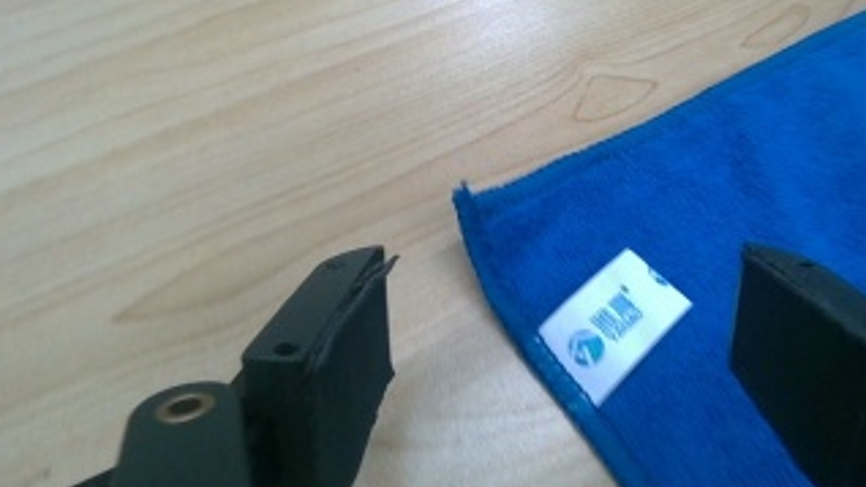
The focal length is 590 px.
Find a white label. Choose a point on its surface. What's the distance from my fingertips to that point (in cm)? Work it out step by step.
Where the fingertips would meet: at (549, 292), depth ≈ 11.4 cm
White label: at (600, 333), depth ≈ 13.9 cm
Forward = object depth - fingertip depth = 13.9 - 11.4 = 2.5 cm
Right of the fingertips ≈ 1.4 cm
Down from the fingertips ≈ 1.1 cm
Straight-line distance = √(forward² + right² + down²) = √(2.5² + 1.4² + 1.1²) = 3.1 cm
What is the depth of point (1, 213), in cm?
14.1
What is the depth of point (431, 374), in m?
0.13
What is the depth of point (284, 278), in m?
0.14
